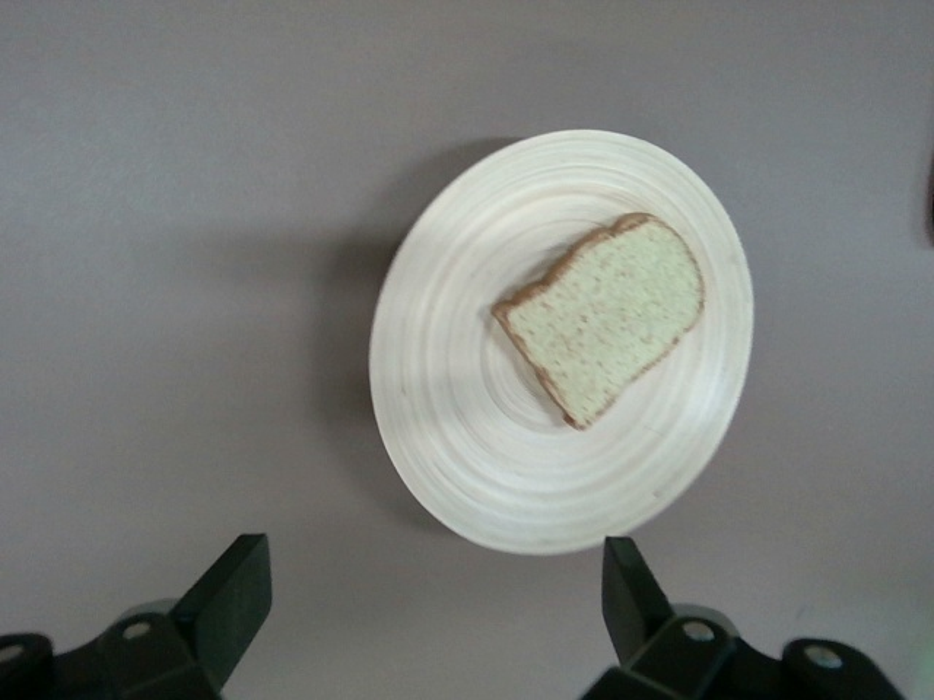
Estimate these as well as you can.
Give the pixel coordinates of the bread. 601,320
